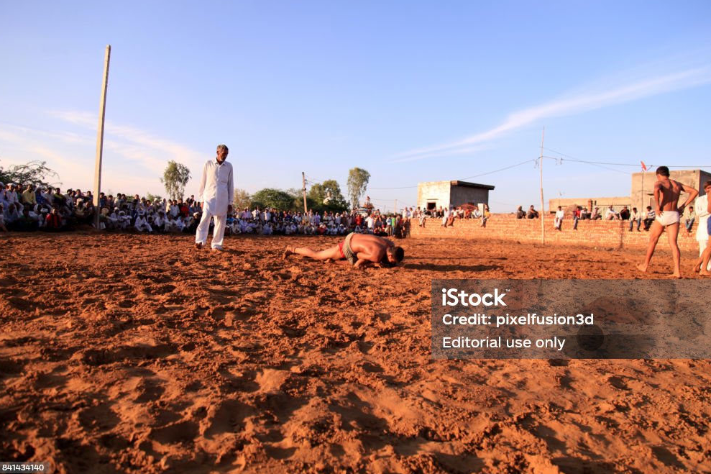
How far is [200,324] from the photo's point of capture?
3314 millimetres

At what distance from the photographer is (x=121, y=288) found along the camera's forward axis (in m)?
3.98

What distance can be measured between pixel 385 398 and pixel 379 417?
0.64 ft

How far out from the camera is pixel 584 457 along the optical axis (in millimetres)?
1859

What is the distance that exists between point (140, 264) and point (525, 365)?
438 cm

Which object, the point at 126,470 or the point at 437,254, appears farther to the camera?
the point at 437,254

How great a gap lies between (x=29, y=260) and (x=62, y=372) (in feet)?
11.3

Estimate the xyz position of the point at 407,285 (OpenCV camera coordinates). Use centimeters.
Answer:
(60, 56, 495)

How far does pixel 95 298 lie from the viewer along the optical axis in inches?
143

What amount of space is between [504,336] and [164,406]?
258 cm

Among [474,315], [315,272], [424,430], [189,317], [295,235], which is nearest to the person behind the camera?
[424,430]

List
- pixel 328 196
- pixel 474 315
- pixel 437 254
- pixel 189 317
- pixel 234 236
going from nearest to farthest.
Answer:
pixel 189 317, pixel 474 315, pixel 437 254, pixel 234 236, pixel 328 196

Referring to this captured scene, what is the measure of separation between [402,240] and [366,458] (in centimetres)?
1192

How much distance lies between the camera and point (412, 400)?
2.27m

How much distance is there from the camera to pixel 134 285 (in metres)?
4.12

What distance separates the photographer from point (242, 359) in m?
2.68

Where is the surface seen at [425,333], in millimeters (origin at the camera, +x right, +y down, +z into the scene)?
(564, 778, 3433)

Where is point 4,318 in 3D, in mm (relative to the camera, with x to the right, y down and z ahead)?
(-2485, 576, 3043)

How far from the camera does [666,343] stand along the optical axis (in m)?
3.54

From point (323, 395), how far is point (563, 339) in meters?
2.26

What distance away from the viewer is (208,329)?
10.5 feet

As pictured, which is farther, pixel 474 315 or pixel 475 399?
pixel 474 315

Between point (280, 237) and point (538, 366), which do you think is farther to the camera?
point (280, 237)
